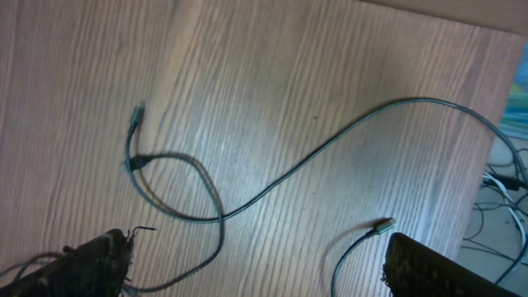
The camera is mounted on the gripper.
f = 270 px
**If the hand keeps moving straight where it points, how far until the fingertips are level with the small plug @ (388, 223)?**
0.196m.

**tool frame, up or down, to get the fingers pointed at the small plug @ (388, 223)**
Down.

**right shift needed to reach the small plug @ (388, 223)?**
Yes.

